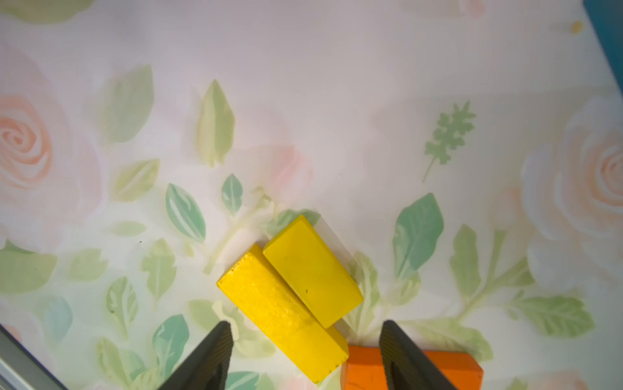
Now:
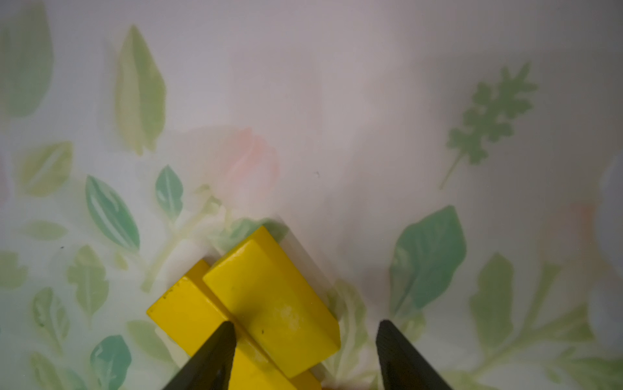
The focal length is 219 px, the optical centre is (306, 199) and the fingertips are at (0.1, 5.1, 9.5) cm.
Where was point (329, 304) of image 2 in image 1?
[351, 272]
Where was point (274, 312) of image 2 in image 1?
[315, 274]
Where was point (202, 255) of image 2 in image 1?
[254, 240]
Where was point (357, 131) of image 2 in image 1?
[366, 145]
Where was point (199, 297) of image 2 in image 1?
[259, 268]
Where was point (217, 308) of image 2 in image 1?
[273, 275]
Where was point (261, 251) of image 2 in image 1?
[307, 228]
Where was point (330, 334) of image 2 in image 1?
[354, 290]
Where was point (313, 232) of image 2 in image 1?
[338, 217]
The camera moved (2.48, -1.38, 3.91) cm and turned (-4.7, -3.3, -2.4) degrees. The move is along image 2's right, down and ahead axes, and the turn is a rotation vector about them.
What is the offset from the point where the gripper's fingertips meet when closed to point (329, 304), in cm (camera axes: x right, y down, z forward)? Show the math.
Same point in image 1: (351, 272)
Lens distortion: small
Corrected for the turn = (351, 272) rotated by (4.7, 3.3, 2.4) degrees = (360, 255)
Shift in y = 255 − 304 = -49 px
Pixels from centre = 255 − 199 = 56 px
Depth = (focal length × move down − pixels from centre × move ahead) / shift = (219 × (-1.38) − 56 × 3.91) / (-49) = (-302.22 − 218.96) / (-49) = -521.18 / (-49) = 10.6 cm
Right of the camera ≈ 1.1 cm
Down from the camera ≈ 4.7 cm
Offset = (right, down, depth) − fingertips = (1.1, 4.7, 10.6) − (0.1, 5.1, 9.5) = (1.0, -0.4, 1.1) cm
Is that point where the fingertips would close? maybe
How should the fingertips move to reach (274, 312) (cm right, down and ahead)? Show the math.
Same point in image 1: (315, 274)
Lens distortion: small
Corrected for the turn = (315, 274) rotated by (4.7, 3.3, 2.4) degrees = (325, 255)
Shift in y = 255 − 312 = -57 px
Pixels from centre = 255 − 199 = 56 px
Depth = (focal length × move down − pixels from centre × move ahead) / shift = (219 × (-1.38) − 56 × 3.91) / (-57) = (-302.22 − 218.96) / (-57) = -521.18 / (-57) = 9.1 cm
Right of the camera ≈ -1.3 cm
Down from the camera ≈ 4.4 cm
Offset = (right, down, depth) − fingertips = (-1.3, 4.4, 9.1) − (0.1, 5.1, 9.5) = (-1.4, -0.7, -0.4) cm
Is that point where the fingertips would close? yes
